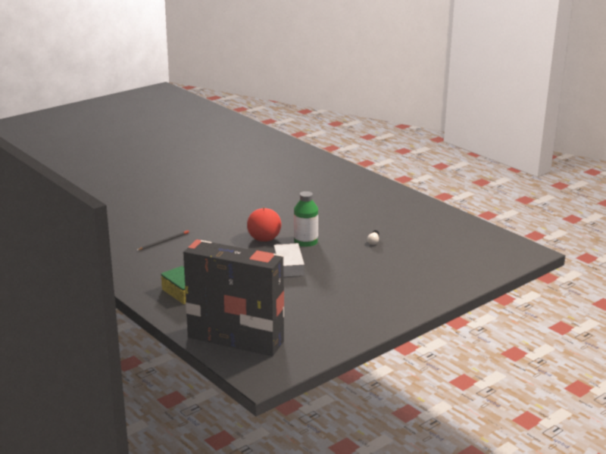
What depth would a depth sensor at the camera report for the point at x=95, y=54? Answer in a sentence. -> It's roughly 3.25 m from the lens.
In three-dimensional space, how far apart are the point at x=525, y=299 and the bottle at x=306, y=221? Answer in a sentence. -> The distance is about 1.28 m.
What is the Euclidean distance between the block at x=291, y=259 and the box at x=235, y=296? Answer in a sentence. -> I get 0.35 m.
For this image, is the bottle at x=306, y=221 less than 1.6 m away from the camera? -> Nope
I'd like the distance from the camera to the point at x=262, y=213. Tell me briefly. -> Close to 2.31 m.
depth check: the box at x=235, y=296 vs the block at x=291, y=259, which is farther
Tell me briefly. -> The block.
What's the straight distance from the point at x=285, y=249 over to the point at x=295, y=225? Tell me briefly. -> Somewhere around 0.09 m.
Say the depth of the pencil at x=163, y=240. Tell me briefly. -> 2.33 m.
